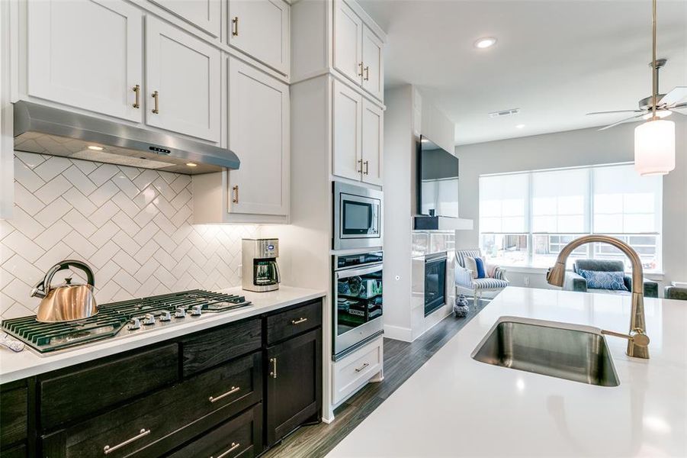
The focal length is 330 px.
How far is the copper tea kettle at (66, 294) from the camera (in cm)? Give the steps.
Edges: (32, 293), (94, 293)
Actual size ≈ 26.5 cm
Size in pixels = 94 - 32 = 62 px
Depth = focal length * actual size / size in pixels = 330 * 26.5 / 62 = 141.0 cm
